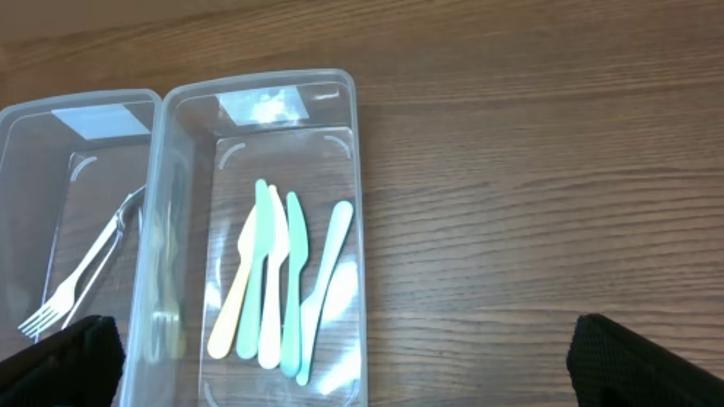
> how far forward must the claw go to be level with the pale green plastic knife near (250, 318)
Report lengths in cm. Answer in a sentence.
Depth-wise, along the approach, the pale green plastic knife near (250, 318) lies in front of the fingers by 27.8 centimeters.
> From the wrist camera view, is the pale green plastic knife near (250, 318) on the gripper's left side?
Yes
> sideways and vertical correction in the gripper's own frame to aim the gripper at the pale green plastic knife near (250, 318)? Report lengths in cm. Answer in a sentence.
To line the gripper up with the pale green plastic knife near (250, 318) in its own frame, it should move 8.7 centimeters to the left and 25.5 centimeters down.
